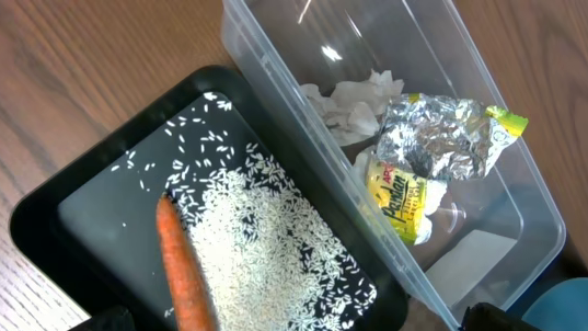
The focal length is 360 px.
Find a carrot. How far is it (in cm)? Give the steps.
Pixel: (186, 284)
Opposite edges: (168, 280), (200, 273)
Size in the image = √((200 − 168)² + (280 − 273)²) = 33 px
Real size ≈ 2.4 cm
Distance from the camera = focal length × real size ÷ size in the image = 360 × 2.4 ÷ 33 = 26.2 cm
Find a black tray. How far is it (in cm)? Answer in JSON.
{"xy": [89, 269], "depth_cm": 27.1}
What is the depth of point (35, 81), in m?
0.256
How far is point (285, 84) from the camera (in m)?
0.216
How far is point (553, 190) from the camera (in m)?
0.416
